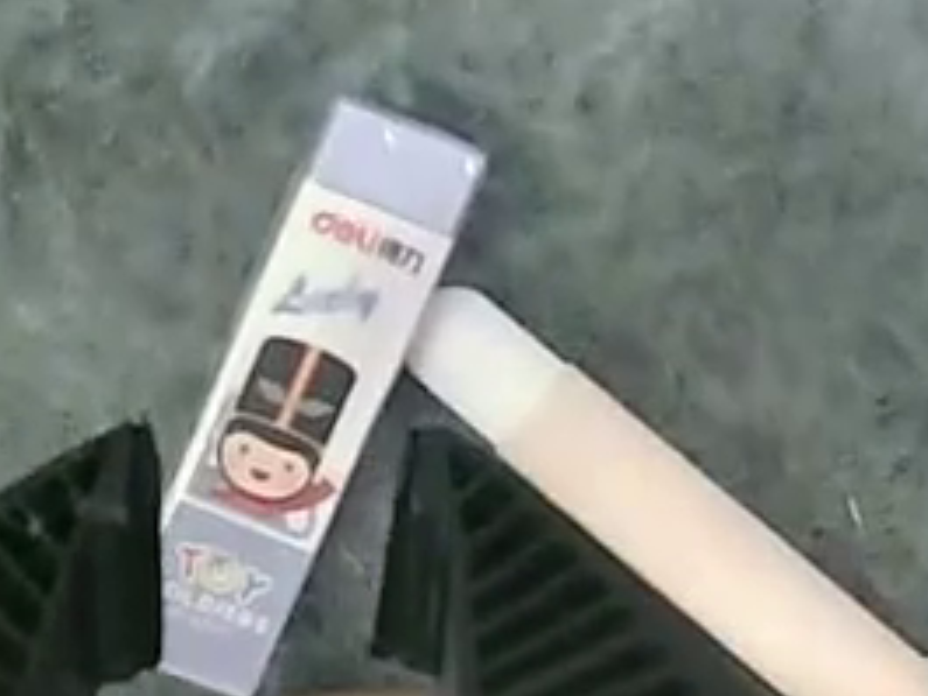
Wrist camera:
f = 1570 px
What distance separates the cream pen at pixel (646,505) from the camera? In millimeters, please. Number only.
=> 157
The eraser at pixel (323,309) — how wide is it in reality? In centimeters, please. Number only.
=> 1.6
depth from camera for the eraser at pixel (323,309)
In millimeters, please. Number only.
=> 152
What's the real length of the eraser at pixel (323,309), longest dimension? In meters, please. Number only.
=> 0.060
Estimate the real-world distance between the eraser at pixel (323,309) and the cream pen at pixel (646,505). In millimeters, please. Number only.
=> 38
